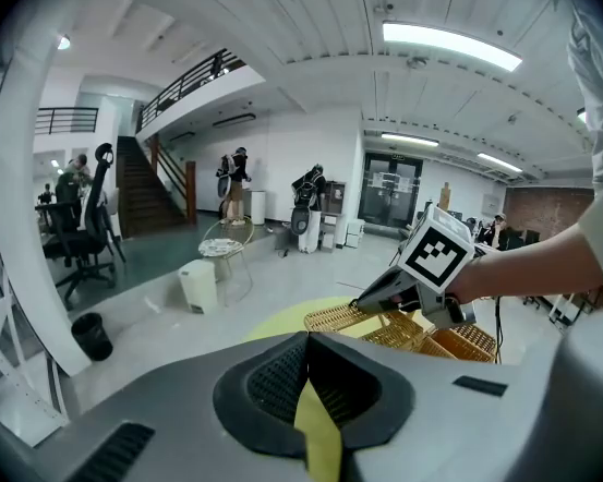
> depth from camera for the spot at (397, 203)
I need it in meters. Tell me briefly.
I'd say 4.49m.
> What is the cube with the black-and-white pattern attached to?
The cube is on the handheld gripper device that the person on the right is holding.
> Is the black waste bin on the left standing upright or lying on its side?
The black waste bin is standing upright.
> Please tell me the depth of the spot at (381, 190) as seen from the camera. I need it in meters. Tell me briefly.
4.57m from the camera.
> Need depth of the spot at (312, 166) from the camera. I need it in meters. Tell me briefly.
Estimated at 3.13m.
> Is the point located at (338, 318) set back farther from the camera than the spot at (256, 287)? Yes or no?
No
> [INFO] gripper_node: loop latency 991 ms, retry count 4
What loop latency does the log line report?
The log line reports a loop latency of 991 ms.
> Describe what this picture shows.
A wide-angle view from a gripper shows a bright office with a staircase, white walls and several people, while a hand on the right holds a device with a black-and-white marker cube near some wicker baskets.
